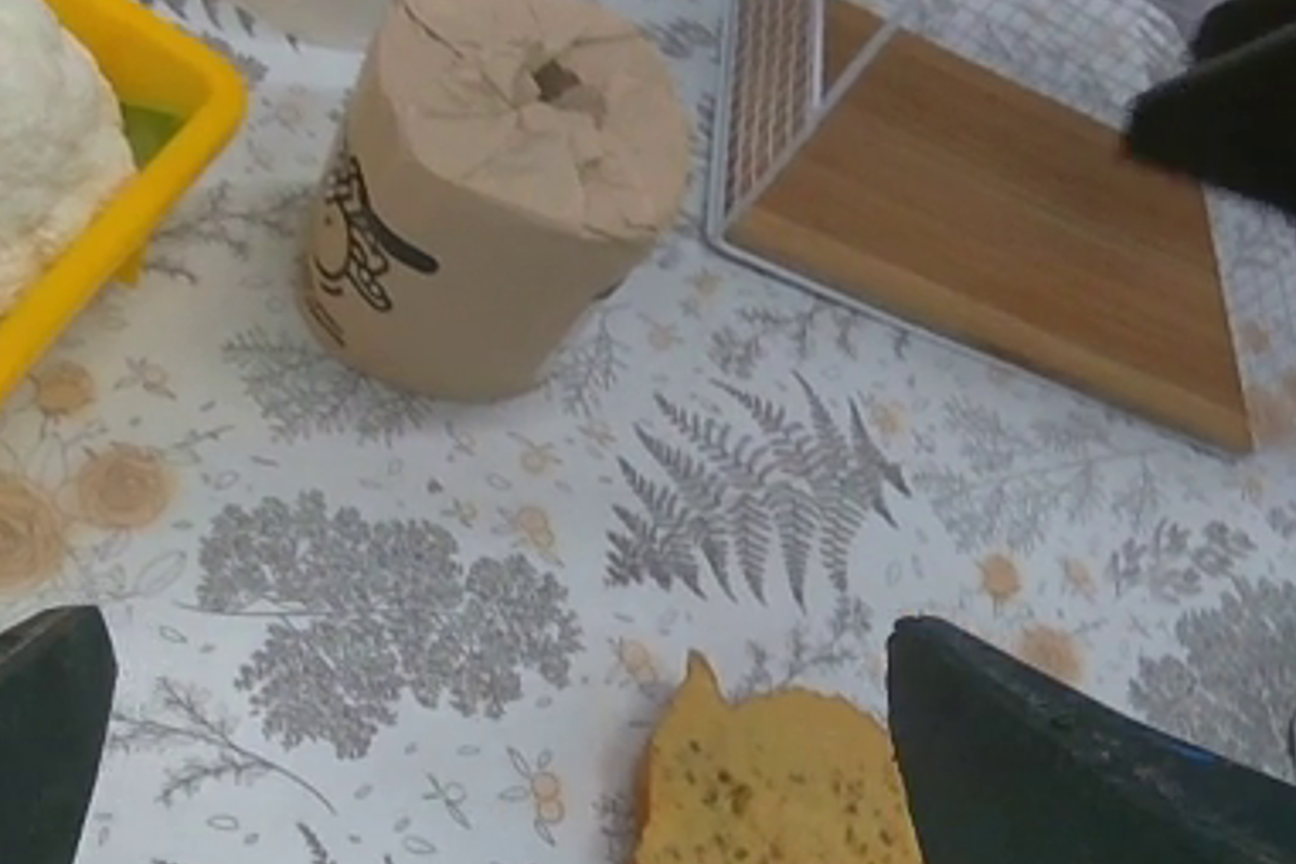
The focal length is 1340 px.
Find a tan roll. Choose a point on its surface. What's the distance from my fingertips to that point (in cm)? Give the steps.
Where the fingertips would meet: pixel (495, 647), depth ≈ 14.9 cm
Tan roll: pixel (508, 168), depth ≈ 39.0 cm
Ahead = object depth - fingertip depth = 39.0 - 14.9 = 24.1 cm
Right of the fingertips ≈ 0.2 cm
Down from the fingertips ≈ -11.1 cm
Total distance = √(ahead² + right² + down²) = √(24.1² + 0.2² + (-11.1)²) = 26.5 cm
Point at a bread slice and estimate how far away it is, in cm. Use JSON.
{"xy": [780, 838], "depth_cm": 42.7}
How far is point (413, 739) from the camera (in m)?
0.421
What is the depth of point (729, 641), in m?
0.485
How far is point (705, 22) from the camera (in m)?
0.645
